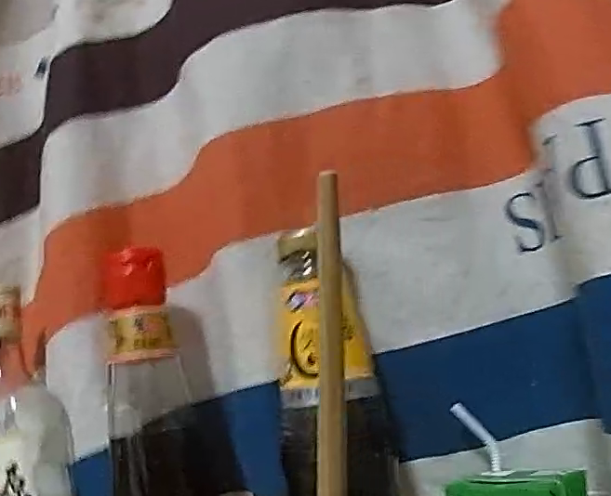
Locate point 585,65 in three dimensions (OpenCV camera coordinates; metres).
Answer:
(0.119, -0.086, 0.221)

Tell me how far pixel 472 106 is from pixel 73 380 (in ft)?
0.942

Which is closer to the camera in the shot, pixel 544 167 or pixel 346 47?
pixel 544 167

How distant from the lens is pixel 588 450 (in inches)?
10.25

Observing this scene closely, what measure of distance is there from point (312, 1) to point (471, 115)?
0.385 feet

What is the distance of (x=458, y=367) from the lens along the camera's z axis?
0.293 metres

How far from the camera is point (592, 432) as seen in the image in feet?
0.849

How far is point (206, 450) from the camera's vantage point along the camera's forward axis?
0.972 ft

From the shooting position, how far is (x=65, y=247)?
0.337m

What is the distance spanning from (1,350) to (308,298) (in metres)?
0.198

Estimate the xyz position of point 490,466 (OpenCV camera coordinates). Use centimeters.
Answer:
(10.1, 11.6, 28.1)

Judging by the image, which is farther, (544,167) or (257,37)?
(257,37)

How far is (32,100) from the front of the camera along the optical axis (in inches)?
16.52

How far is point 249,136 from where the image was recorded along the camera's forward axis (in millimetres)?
316

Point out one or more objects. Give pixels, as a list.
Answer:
- upright chopstick (326,397)

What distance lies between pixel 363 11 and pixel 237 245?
0.164 m

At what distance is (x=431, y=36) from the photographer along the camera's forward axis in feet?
1.092

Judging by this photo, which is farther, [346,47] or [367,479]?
[346,47]
